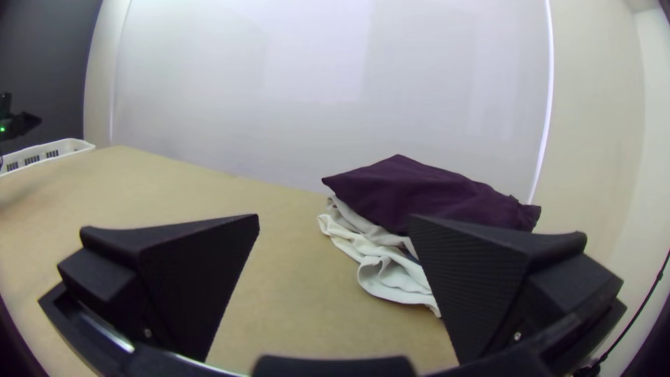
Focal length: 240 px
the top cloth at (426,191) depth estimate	31.0 cm
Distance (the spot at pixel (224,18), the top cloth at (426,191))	80.5 cm
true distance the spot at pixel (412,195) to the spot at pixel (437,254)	24.3 cm
